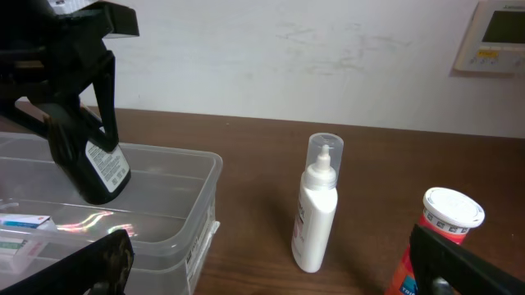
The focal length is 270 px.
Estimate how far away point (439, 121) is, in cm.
60.1
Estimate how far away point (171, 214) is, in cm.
33.4
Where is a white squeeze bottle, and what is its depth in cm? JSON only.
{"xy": [317, 195], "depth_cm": 23.6}
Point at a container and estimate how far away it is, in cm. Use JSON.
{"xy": [162, 207], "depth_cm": 33.0}
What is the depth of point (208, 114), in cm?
64.2
